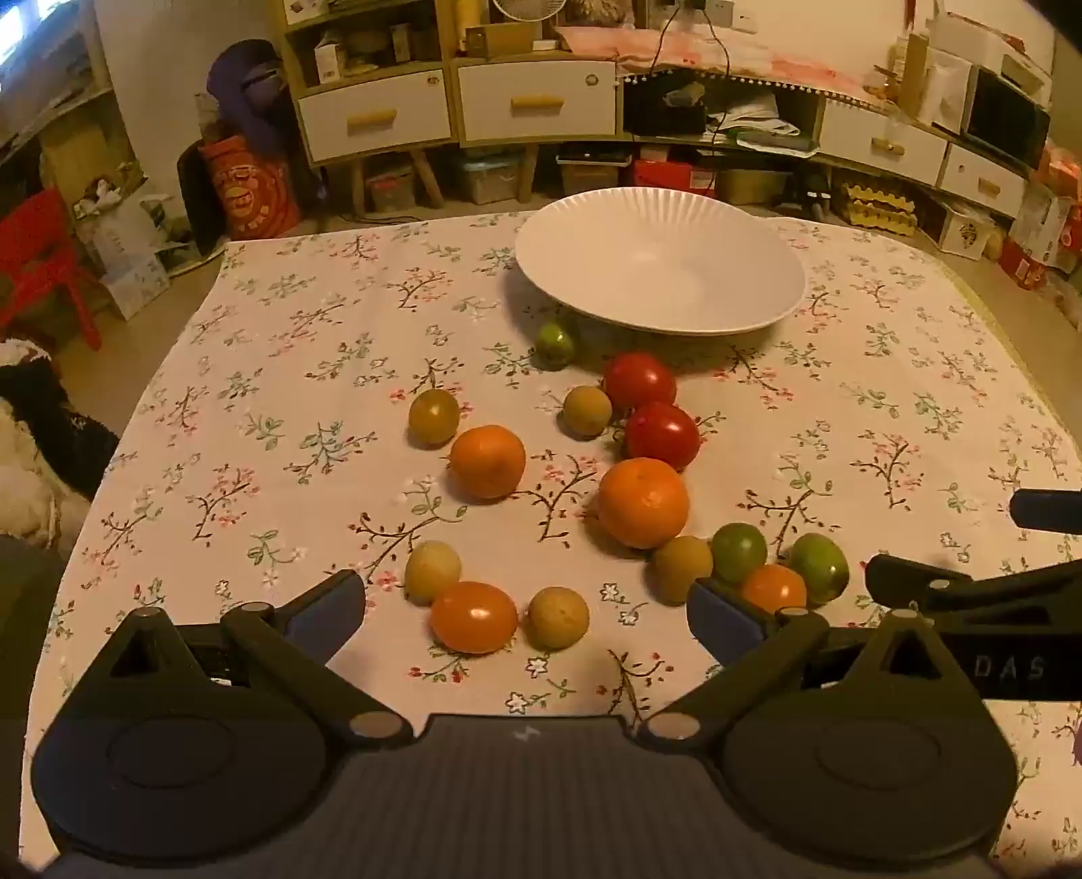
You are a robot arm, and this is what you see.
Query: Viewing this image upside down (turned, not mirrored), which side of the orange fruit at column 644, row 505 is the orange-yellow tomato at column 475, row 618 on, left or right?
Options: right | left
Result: right
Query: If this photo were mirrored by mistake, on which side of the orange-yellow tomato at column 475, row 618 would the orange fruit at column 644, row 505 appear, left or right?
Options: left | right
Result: left
